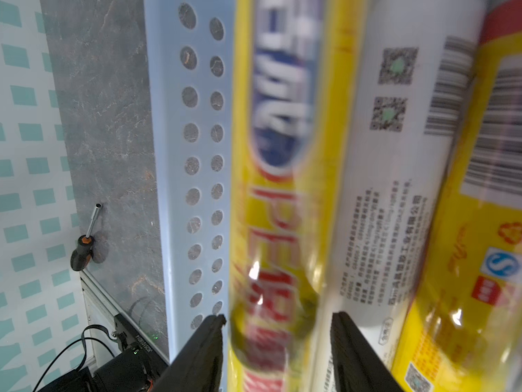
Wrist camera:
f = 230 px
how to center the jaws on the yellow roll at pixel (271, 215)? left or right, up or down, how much left by 0.002 m and up by 0.049 m
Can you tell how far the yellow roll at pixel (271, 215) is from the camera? 0.078 m
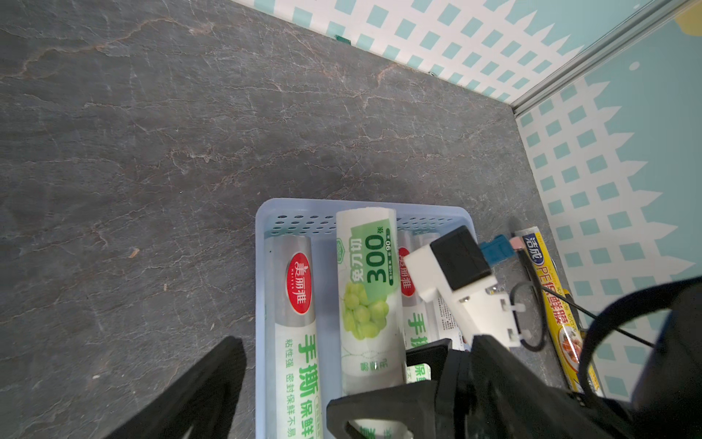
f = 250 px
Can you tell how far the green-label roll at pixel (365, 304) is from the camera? 0.159 m
